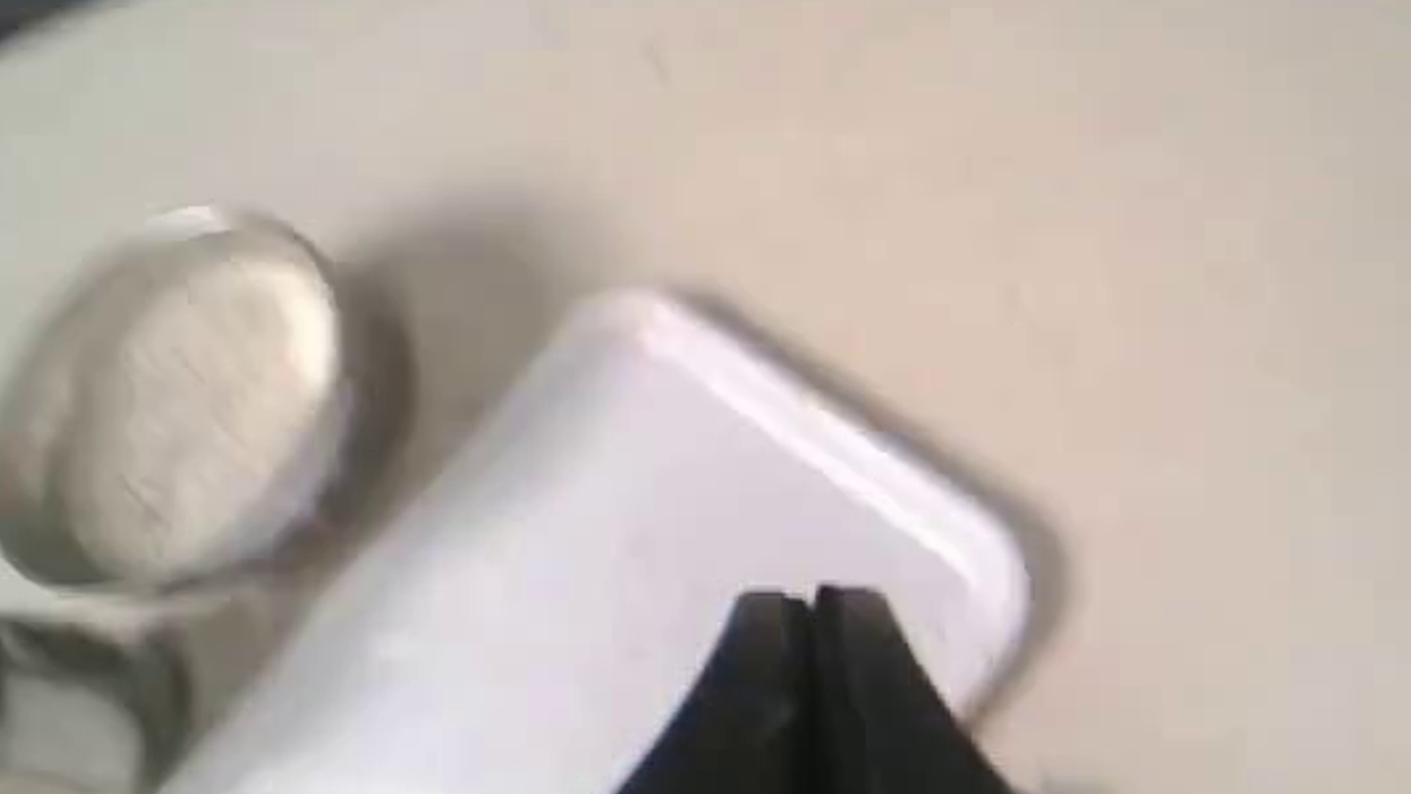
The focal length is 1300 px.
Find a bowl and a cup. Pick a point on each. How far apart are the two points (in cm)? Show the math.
Bowl: at (170, 400), depth: about 47.5 cm
Cup: at (72, 710), depth: about 40.9 cm
Gap across the image: about 9.3 cm
Depth gap = 47.5 - 40.9 = 6.6 cm
Distance = sqrt(gap across the image^2 + depth gap^2) = sqrt(9.3^2 + 6.6^2) = 11.4 cm
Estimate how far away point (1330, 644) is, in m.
0.355
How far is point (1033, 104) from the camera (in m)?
0.461
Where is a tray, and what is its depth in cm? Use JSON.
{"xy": [573, 604], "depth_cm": 43.5}
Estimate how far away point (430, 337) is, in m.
0.508
